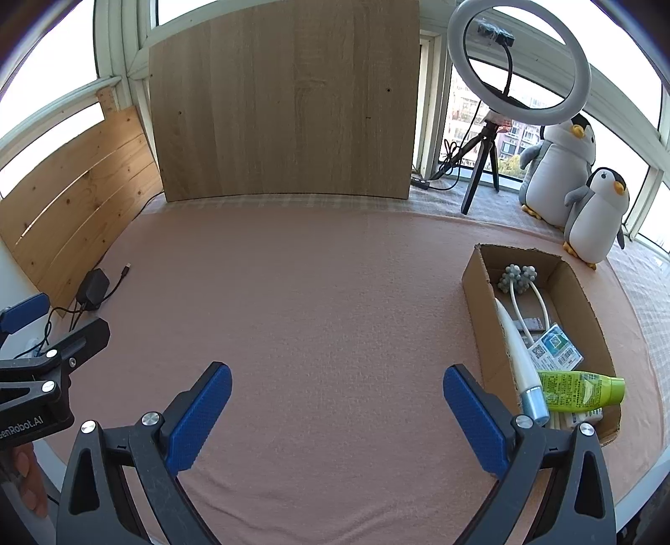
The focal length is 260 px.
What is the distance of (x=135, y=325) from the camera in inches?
10.78

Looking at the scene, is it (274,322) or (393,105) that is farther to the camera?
(393,105)

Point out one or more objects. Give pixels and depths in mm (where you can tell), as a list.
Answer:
- cardboard box (475, 288): 268 mm
- tripod (487, 143): 369 mm
- green tube (580, 390)

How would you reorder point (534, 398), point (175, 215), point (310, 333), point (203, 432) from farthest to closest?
point (175, 215), point (310, 333), point (534, 398), point (203, 432)

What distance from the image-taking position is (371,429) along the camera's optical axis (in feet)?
0.678

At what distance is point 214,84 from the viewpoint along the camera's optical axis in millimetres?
328

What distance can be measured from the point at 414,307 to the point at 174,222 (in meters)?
0.462

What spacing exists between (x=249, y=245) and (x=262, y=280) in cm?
8.1

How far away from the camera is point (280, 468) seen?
0.183 meters

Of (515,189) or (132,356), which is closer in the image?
(132,356)

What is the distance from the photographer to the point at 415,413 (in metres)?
0.214

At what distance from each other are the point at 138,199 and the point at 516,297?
77.4 cm

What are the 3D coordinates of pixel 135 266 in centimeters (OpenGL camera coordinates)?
(-35.2, 4.1, -35.0)

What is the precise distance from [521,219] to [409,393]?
45.2cm

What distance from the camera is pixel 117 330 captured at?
0.875 ft

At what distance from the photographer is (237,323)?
280 millimetres

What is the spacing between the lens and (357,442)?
0.199 meters

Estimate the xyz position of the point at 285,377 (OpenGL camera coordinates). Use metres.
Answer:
(-0.050, -0.086, -0.241)
